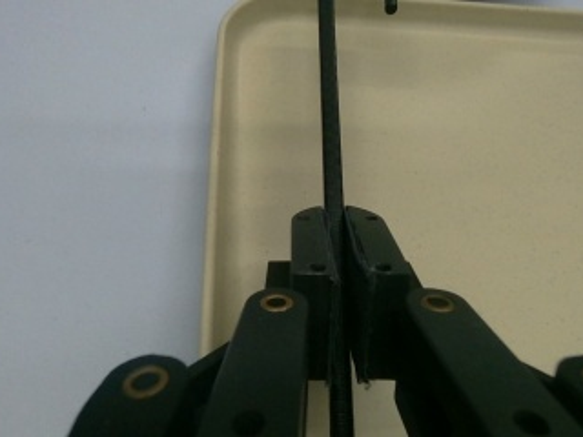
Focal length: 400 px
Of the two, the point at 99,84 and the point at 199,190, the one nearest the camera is the point at 199,190.
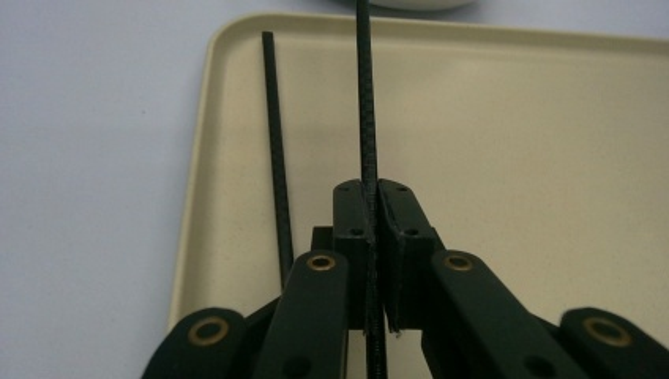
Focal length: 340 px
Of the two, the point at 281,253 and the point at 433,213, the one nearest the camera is the point at 281,253.
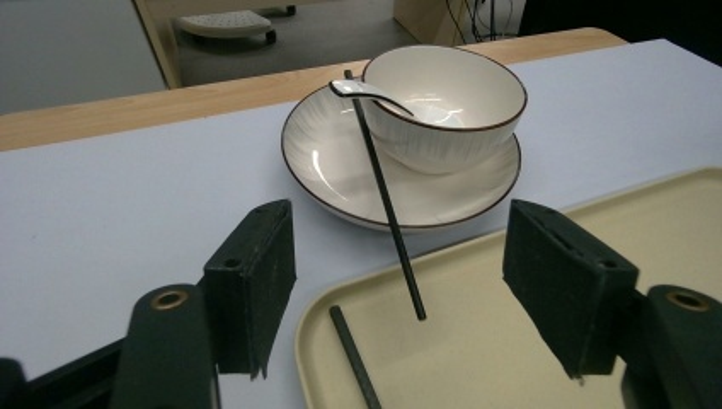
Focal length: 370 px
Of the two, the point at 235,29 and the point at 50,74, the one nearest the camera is the point at 50,74.
